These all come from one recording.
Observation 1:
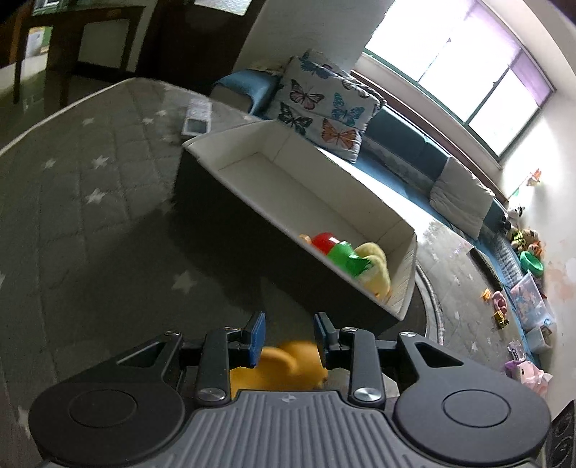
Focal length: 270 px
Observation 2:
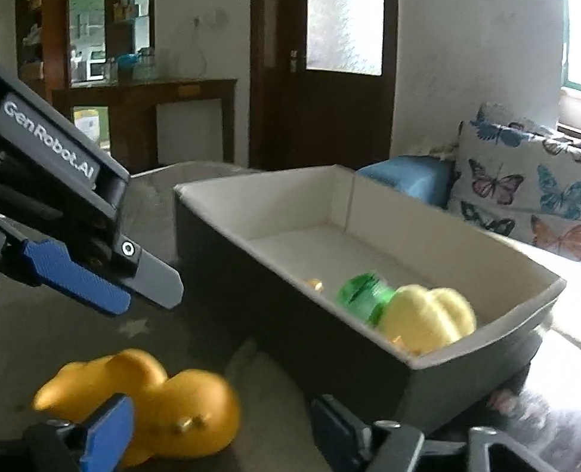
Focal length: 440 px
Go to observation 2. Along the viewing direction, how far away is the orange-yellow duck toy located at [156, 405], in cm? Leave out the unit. 17.7
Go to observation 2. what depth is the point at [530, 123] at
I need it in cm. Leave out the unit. 152.3
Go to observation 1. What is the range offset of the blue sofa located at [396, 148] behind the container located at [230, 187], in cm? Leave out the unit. 149.6
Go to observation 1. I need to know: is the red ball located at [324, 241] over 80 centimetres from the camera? no
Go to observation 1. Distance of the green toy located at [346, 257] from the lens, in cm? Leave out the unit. 27.8
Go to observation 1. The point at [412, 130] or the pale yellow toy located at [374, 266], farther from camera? point at [412, 130]
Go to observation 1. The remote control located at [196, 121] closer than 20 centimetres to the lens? no
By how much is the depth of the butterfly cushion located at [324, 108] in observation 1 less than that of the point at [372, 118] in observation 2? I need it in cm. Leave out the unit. 88.7
